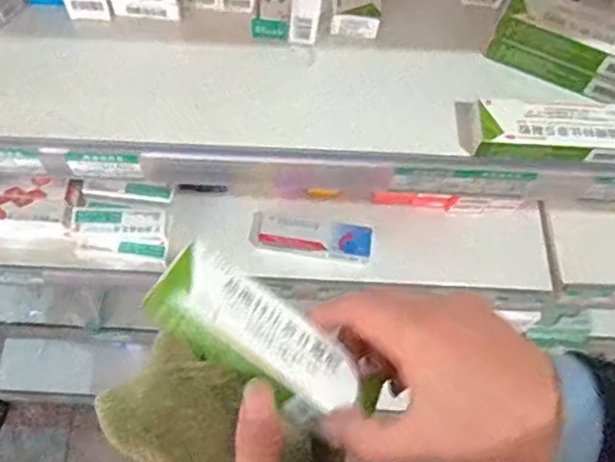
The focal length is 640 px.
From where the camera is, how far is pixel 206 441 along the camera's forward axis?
32.3 cm

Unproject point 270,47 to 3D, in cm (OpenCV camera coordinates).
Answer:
(-3.2, -16.0, 55.3)

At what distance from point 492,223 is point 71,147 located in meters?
0.549

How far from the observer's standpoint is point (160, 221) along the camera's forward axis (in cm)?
74.8

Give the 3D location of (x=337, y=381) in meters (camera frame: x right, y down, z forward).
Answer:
(0.017, 0.083, 0.353)

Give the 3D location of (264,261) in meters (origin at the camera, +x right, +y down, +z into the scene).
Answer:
(-0.053, 0.037, 0.776)

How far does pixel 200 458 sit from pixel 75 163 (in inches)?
11.55

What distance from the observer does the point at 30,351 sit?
1.216 meters

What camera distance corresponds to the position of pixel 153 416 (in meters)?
0.324

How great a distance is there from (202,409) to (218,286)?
0.065 metres

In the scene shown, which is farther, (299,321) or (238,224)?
(238,224)

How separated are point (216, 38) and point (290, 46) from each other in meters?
0.067

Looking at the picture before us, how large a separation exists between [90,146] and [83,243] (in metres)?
0.277

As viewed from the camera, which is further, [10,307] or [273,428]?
[10,307]

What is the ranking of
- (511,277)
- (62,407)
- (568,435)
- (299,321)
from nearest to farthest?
(568,435) → (299,321) → (511,277) → (62,407)

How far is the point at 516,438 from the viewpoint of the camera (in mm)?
308

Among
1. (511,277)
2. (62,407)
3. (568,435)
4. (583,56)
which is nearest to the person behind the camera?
(568,435)

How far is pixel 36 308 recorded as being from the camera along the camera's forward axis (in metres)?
0.989

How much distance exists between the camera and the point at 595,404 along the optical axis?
12.00 inches

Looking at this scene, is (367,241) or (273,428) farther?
(367,241)

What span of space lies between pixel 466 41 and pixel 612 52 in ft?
0.436

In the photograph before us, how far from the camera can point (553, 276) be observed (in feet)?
2.650

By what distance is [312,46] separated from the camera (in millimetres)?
557
